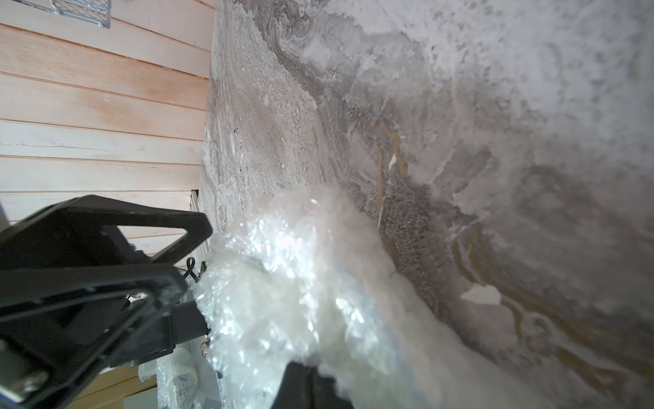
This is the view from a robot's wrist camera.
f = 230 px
**Question:** Which is closer: the spot at <119, 26>, the spot at <253, 154>? Answer in a sentence.
**Answer:** Looking at the spot at <119, 26> and the spot at <253, 154>, the camera sits closer to the spot at <253, 154>.

**Question:** What's the straight distance from the spot at <521, 186> over to the spot at <558, 163>? In millimetres, please. Answer in a sentence.
**Answer:** The spot at <521, 186> and the spot at <558, 163> are 10 millimeters apart.

**Question:** From the viewpoint of this shot, is the spot at <89, 376> under 60 millimeters away? Yes or no?
**Answer:** no

**Question:** What's the depth to the spot at <319, 153>? In millimetres, please. Answer in a sentence.
**Answer:** Measured from the camera, the spot at <319, 153> is 161 millimeters away.

**Question:** What is the range offset of the spot at <325, 108> behind the spot at <558, 163>? In millimetres, please. Answer in a sentence.
**Answer:** Behind the spot at <558, 163>, at a greater camera distance, sits the spot at <325, 108>, by 86 millimeters.

**Question:** Where along the depth axis is the spot at <521, 186>, counting from the camera? In millimetres, please. Answer in a sentence.
**Answer:** In camera coordinates, the spot at <521, 186> has a depth of 74 millimeters.

**Question:** Give the 3D distance separating the spot at <325, 108> and the spot at <119, 26>. In millimetres, please. Answer in a sentence.
**Answer:** The direct distance between the spot at <325, 108> and the spot at <119, 26> works out to 459 millimeters.

**Question:** What's the 3D distance the spot at <319, 153> to the spot at <253, 154>? In millimetres, please. Answer in a sentence.
**Answer:** The 3D distance between the spot at <319, 153> and the spot at <253, 154> comes to 123 millimeters.

